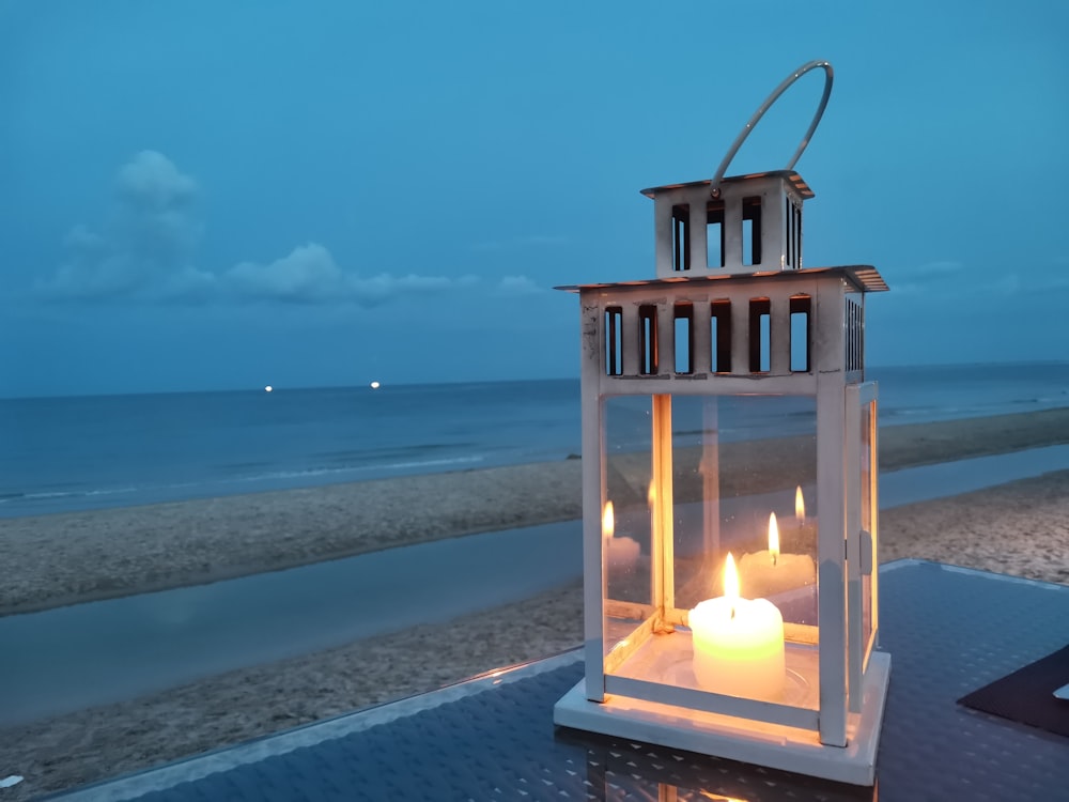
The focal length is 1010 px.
sensor-to-lantern base at 742,729 distance ... 49.2cm
lens-to-lantern glass panel at 702,521 distance ... 59.1cm
the lantern cupola at 730,226 to the lantern roof at 849,274 straight line ... 6.6cm
how much farther pixel 674,606 is than the lantern roof at 849,274 ... 15.2cm
the lit candle at 739,644 depth estimate ... 50.1cm
